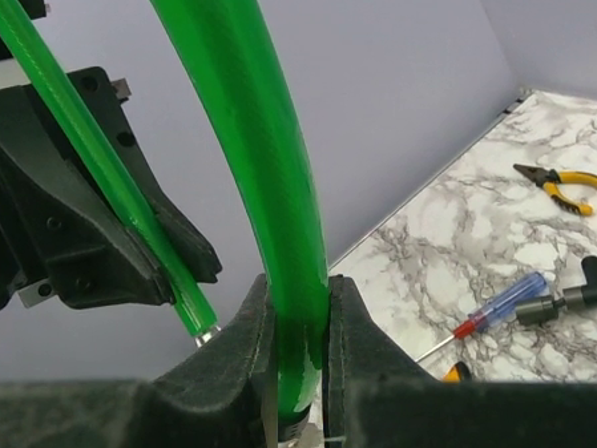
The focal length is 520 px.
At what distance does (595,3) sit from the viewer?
24.52 inches

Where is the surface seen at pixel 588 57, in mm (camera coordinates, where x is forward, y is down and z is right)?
(701, -235, 409)

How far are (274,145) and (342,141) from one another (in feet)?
2.497

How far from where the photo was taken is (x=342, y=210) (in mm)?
884

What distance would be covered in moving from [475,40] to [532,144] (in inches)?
8.38

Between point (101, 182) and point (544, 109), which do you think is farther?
point (544, 109)

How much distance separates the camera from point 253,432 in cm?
7.1

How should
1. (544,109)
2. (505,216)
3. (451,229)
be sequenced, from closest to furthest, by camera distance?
(505,216), (451,229), (544,109)

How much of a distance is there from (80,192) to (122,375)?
744 mm

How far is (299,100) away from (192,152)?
179 millimetres

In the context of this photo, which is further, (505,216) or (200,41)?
(505,216)

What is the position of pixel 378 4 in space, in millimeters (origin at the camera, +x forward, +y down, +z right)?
(775, -331, 121)

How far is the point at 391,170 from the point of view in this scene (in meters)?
0.886

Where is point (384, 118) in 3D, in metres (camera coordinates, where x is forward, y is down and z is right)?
(0.847, -0.172, 0.142)

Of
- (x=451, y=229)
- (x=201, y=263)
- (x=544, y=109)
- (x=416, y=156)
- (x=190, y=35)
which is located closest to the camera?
(x=190, y=35)

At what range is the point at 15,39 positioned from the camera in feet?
0.653

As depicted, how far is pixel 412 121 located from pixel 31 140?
720 millimetres

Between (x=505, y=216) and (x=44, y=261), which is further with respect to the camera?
(x=505, y=216)

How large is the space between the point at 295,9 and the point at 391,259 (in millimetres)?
389

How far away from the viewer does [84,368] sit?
0.859 metres

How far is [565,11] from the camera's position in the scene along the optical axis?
67.7 centimetres

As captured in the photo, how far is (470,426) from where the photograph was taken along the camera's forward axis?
0.032 meters

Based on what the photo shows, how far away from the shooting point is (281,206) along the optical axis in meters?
0.099
